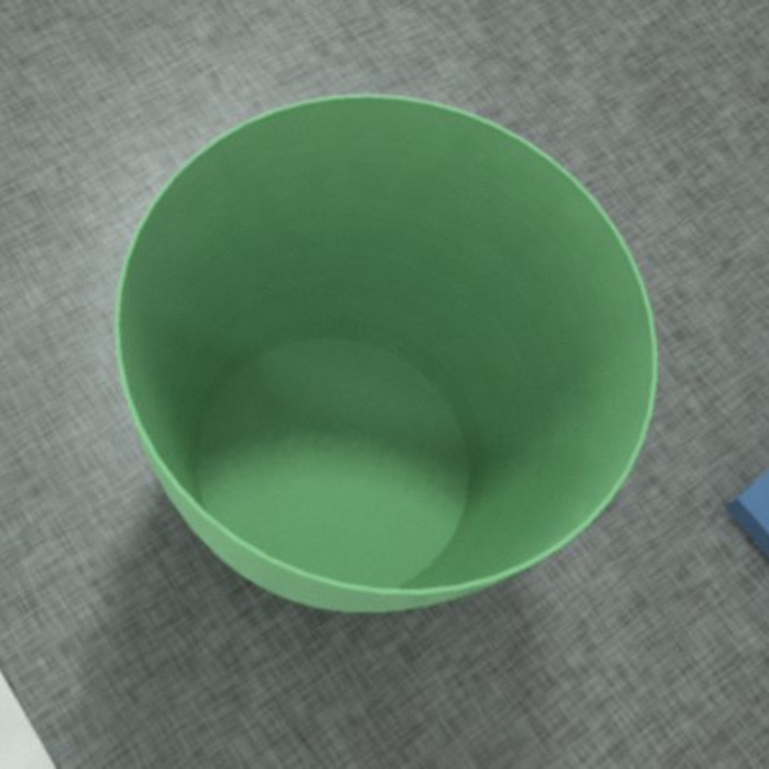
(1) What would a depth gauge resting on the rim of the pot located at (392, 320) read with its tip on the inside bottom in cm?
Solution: Around 15.3 cm.
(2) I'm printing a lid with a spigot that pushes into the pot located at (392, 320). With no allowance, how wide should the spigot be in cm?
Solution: Around 17.5 cm.
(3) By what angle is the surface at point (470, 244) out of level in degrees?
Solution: Around 82°.
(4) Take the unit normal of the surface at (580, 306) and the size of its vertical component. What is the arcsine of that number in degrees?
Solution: Around 6°.
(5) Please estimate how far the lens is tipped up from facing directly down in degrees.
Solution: Around 24°.
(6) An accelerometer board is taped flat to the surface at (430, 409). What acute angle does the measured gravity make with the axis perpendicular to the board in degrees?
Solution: Around 0°.
